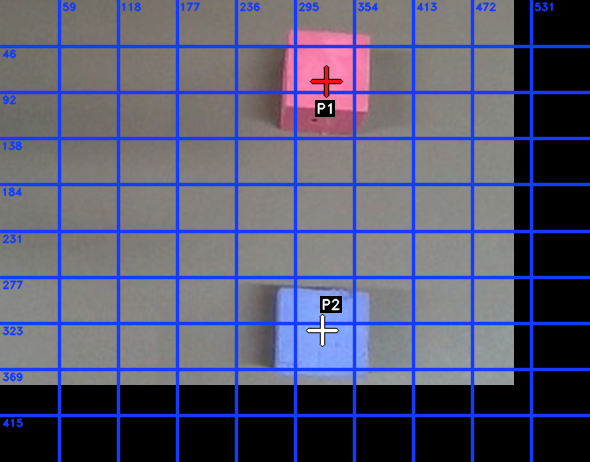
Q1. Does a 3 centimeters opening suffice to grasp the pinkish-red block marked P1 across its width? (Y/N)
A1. N

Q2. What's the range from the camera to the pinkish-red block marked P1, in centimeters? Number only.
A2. 53.8

